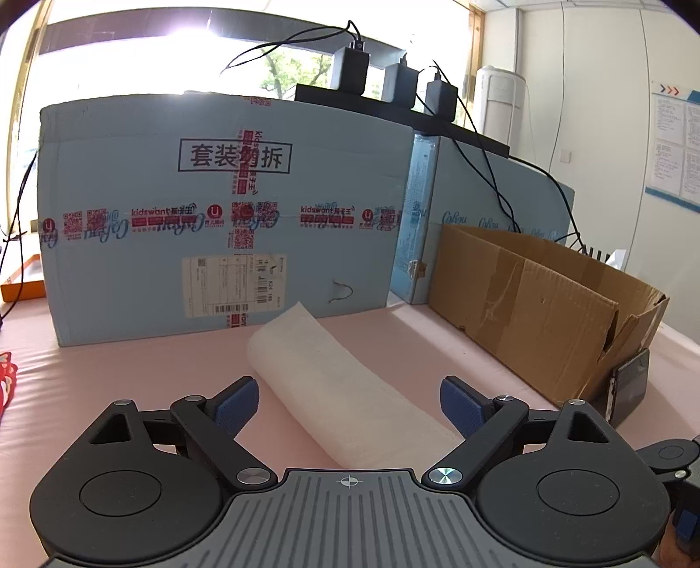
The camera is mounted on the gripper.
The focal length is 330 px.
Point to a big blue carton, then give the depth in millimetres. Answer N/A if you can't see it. (219,219), 336 mm
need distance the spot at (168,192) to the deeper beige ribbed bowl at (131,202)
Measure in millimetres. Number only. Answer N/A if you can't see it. N/A
